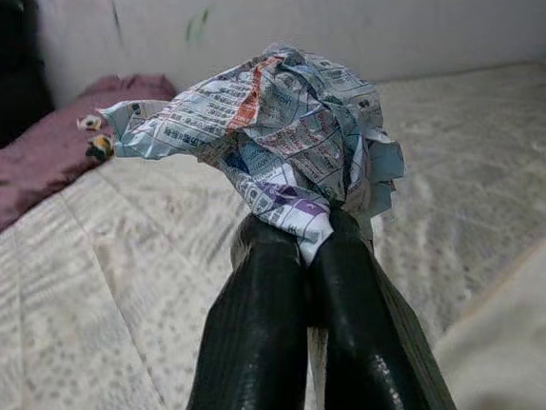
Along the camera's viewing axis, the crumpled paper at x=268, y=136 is 10 cm out.
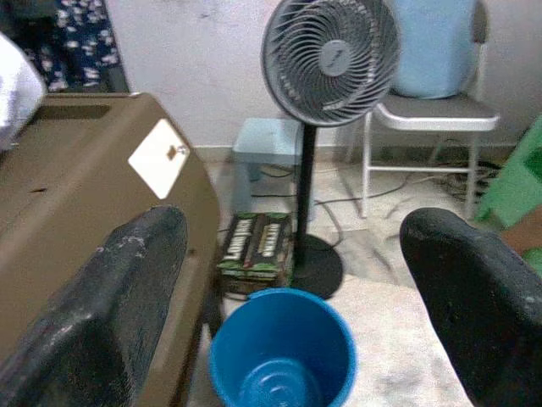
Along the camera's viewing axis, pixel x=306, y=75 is 63 cm out.
